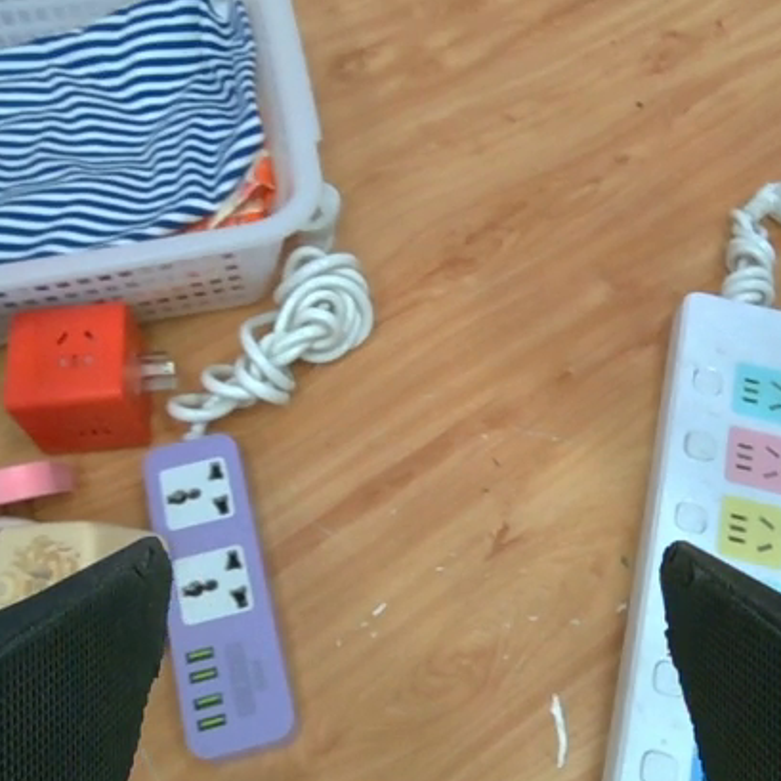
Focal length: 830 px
### If this shot were printed on clear film and looked at from the front, would the white power strip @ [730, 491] appear on the left or right of the plug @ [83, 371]?
A: left
B: right
B

### Going left to right through the image, is the white power strip the first of the white power strip and the plug you would count?
A: no
B: yes
A

### Cropping slivers off the image's lower edge, which object is lost sooner, the plug or the white power strip?
A: the plug
B: the white power strip
B

